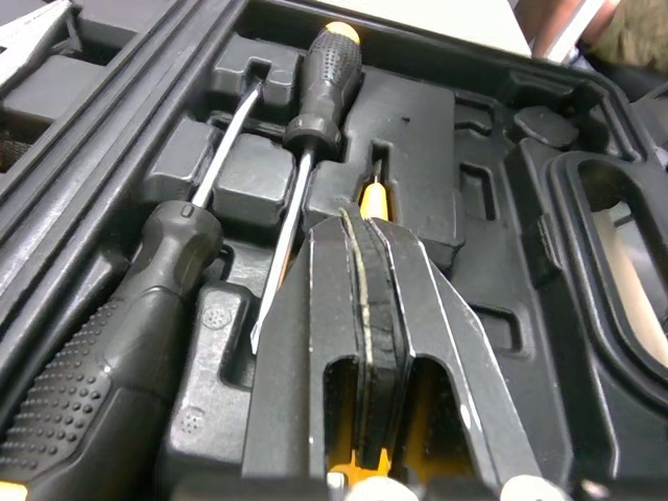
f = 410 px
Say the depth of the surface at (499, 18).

About 295 mm.

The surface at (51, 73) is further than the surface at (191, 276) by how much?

About 43 mm.

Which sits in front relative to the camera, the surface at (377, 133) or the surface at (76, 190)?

The surface at (76, 190).

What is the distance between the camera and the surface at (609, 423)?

About 99 mm.

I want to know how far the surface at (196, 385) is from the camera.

About 86 mm.

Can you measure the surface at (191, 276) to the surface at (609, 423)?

About 108 mm.

